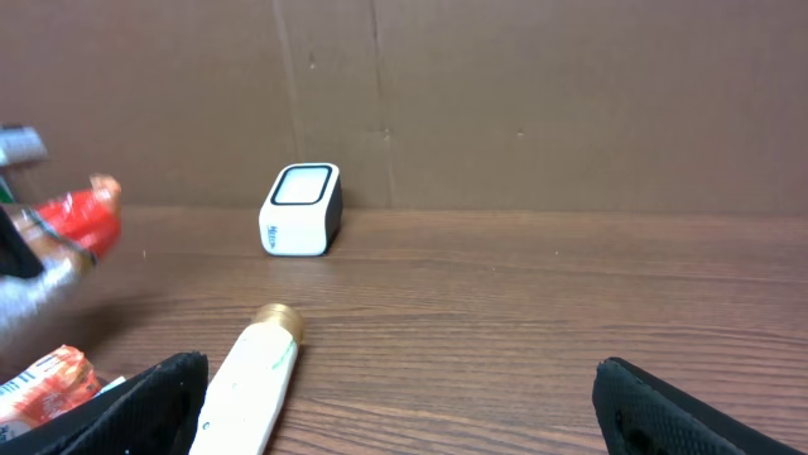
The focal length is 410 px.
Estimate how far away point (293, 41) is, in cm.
59.2
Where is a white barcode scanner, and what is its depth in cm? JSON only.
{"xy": [301, 210], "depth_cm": 52.3}
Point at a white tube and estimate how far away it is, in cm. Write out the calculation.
Location: (245, 393)
Edges: (217, 374), (285, 394)
Apparent size = √((285 - 217)² + (394 - 374)²) = 71 px
Physical size ≈ 5.4 cm
Depth = focal length · physical size / apparent size = 410 · 5.4 / 71 = 31.2 cm
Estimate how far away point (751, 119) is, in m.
0.51
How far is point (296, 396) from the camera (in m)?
0.33
